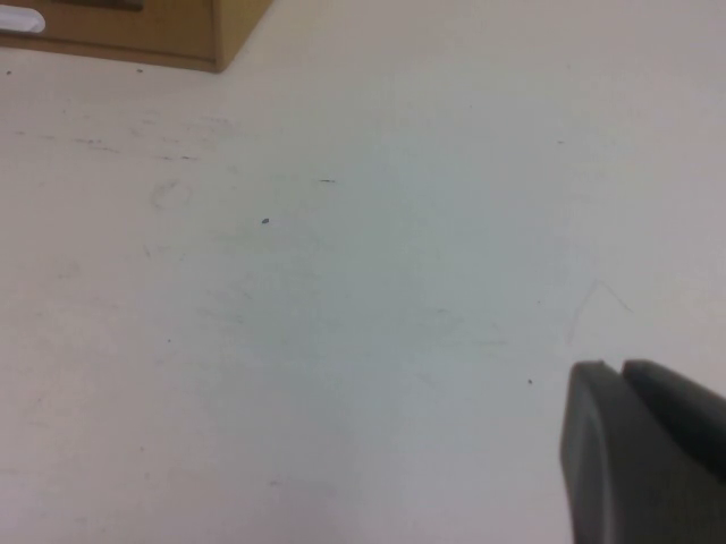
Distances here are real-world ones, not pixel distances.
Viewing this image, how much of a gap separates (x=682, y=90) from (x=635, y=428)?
1.468ft

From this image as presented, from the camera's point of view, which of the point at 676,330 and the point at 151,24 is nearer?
the point at 676,330

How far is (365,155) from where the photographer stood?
39.5 cm

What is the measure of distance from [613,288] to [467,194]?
93 mm

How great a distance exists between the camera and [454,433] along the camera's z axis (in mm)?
258

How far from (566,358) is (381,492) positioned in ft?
0.332

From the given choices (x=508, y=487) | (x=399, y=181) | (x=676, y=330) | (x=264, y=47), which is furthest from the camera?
(x=264, y=47)

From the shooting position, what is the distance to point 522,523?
0.233 meters

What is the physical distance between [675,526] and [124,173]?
1.159 ft

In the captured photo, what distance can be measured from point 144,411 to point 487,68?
343mm

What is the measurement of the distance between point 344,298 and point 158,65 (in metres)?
0.251

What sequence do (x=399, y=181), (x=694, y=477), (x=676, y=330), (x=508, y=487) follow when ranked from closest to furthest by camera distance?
1. (x=694, y=477)
2. (x=508, y=487)
3. (x=676, y=330)
4. (x=399, y=181)

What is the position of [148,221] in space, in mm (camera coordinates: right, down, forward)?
(-103, -29, 344)

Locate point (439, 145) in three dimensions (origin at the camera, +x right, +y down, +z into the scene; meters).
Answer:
(0.051, -0.080, 0.406)

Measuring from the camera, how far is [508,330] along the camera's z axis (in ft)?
0.979

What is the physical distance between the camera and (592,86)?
18.39 inches

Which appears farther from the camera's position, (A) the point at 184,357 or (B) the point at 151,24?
(B) the point at 151,24

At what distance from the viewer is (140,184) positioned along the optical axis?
0.366m

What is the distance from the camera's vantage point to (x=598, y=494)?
0.097m

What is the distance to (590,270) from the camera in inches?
12.97

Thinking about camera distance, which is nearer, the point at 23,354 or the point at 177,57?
the point at 23,354

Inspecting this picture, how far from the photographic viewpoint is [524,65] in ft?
1.596

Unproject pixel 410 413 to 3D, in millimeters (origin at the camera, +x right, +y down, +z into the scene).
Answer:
(22, 52, 265)
